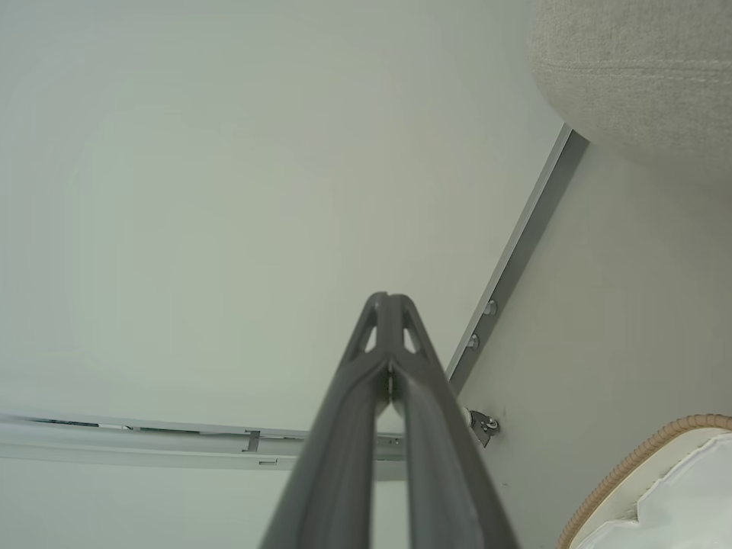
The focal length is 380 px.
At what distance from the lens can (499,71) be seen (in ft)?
1.843

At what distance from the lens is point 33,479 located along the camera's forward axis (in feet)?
2.082

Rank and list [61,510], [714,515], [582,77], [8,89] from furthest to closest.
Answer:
1. [61,510]
2. [8,89]
3. [714,515]
4. [582,77]

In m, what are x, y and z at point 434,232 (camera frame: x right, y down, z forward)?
(0.126, -0.077, 0.685)

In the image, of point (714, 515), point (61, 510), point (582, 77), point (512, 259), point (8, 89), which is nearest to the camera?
point (582, 77)

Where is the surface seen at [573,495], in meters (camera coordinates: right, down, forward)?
(0.324, 0.345, 0.566)

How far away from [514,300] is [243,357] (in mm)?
579

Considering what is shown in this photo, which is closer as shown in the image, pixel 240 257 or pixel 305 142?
pixel 305 142

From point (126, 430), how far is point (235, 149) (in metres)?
0.634

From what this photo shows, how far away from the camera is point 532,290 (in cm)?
73.8

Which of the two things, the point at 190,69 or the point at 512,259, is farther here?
the point at 512,259

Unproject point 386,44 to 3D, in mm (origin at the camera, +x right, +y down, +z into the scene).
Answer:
(30, -329, 530)

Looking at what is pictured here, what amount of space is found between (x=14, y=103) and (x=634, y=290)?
35.67 inches

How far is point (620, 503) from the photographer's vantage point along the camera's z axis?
1.184 feet

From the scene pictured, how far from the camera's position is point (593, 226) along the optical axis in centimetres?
61.5

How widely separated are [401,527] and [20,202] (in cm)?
87.9

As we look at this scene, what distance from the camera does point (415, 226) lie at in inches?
26.55

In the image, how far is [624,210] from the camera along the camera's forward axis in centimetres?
56.2

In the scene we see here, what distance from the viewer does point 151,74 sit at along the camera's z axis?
0.513 meters

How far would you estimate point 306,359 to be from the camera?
797mm

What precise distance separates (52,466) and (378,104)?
837 millimetres

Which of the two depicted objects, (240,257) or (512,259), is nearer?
(240,257)

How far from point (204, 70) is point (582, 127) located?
19.19 inches
